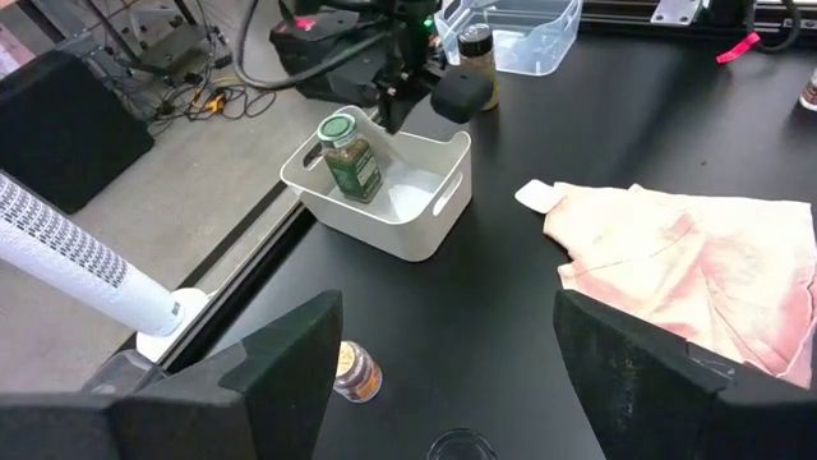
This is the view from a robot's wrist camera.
Between the green-lidded jar near (x=350, y=155) and the white bin near (x=421, y=214), which sits closer to the tool tip? the white bin
